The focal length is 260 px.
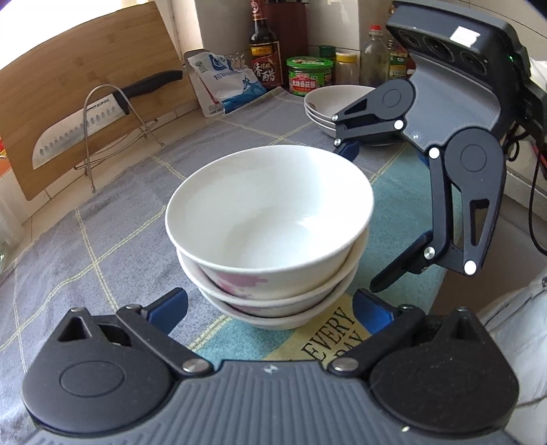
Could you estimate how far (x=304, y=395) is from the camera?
0.05m

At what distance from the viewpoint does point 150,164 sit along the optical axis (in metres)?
0.36

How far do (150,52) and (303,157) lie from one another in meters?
0.40

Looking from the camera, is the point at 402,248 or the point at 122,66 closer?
the point at 402,248

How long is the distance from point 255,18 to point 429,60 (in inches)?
18.40

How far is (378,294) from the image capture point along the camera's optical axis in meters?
0.18

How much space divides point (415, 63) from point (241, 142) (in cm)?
27.8

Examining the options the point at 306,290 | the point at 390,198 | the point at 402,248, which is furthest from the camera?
the point at 390,198

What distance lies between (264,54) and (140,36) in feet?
0.86

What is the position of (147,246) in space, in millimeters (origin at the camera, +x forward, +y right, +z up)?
(239, -126, -17)

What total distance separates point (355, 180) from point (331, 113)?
32.4 cm

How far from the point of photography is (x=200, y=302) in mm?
189

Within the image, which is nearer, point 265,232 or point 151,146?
point 265,232

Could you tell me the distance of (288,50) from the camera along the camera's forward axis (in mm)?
488

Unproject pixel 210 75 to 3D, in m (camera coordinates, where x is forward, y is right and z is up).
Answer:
(0.434, -0.121, 0.310)

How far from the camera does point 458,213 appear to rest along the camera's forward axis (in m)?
0.23

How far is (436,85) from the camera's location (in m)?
0.13

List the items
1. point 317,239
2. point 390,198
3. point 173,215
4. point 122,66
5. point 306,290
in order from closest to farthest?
point 306,290, point 173,215, point 317,239, point 390,198, point 122,66

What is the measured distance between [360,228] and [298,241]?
0.06 m

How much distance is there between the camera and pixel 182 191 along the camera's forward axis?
146 mm

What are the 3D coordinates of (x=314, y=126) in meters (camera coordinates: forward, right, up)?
(0.384, 0.071, 0.166)

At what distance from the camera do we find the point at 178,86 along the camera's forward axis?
38.4cm
